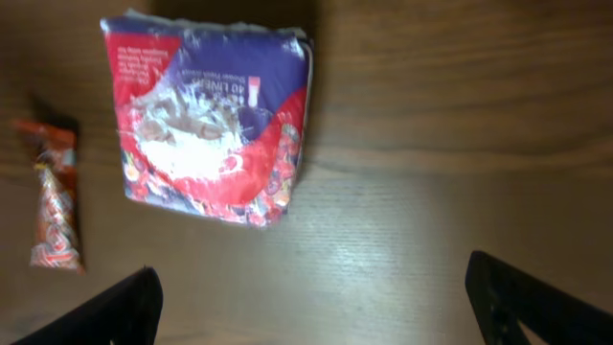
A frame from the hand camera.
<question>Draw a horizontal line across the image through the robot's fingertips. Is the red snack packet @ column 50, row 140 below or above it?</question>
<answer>Above.</answer>
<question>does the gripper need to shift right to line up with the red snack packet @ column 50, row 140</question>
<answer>No.</answer>
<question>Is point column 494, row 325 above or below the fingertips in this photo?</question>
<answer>Below.</answer>
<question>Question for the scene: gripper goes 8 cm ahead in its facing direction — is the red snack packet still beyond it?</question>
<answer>Yes.</answer>
